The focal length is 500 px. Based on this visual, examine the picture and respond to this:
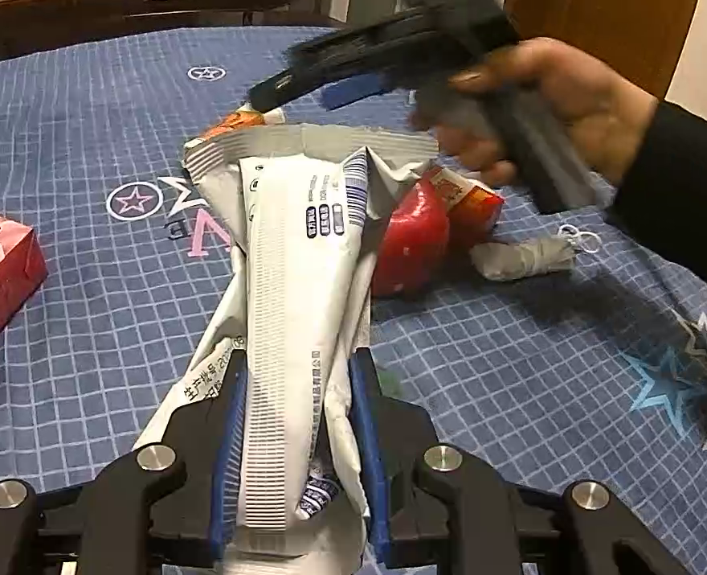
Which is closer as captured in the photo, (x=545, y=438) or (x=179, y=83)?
(x=545, y=438)

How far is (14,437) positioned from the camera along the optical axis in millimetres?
189

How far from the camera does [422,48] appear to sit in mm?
221

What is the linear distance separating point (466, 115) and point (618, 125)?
86 millimetres

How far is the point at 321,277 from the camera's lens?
11.4cm

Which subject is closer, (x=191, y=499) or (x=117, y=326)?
(x=191, y=499)

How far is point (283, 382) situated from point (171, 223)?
245 mm

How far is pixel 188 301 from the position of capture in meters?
0.272

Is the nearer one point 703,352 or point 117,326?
point 117,326

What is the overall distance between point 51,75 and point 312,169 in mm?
502

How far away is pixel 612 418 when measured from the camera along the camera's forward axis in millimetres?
266

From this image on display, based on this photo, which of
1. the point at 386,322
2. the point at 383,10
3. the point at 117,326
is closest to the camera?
the point at 117,326

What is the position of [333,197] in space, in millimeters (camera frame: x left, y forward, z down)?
(5, 123, -23)

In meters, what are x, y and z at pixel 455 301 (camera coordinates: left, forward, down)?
(-0.065, 0.313, 0.010)

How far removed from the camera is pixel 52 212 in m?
0.298

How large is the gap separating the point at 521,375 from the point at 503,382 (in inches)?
0.56

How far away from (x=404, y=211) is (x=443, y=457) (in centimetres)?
20.4

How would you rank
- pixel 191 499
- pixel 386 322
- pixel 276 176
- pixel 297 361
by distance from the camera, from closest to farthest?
pixel 191 499, pixel 297 361, pixel 276 176, pixel 386 322

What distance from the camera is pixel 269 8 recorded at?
0.963m

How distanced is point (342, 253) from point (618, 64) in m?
2.018

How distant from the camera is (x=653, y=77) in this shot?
57.90 inches

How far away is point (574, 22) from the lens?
68.14 inches

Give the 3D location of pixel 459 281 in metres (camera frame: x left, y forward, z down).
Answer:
(-0.072, 0.327, -0.003)
